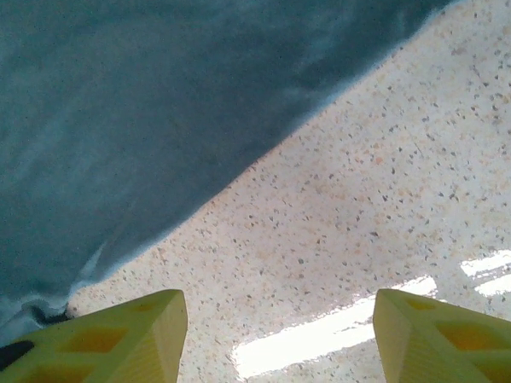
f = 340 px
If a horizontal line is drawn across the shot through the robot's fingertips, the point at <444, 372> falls below it.
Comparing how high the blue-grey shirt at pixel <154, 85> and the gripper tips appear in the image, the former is higher.
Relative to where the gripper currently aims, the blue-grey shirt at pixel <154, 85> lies 8.6 centimeters to the left and 2.9 centimeters up.
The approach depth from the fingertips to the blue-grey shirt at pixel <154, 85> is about 17.2 centimeters.
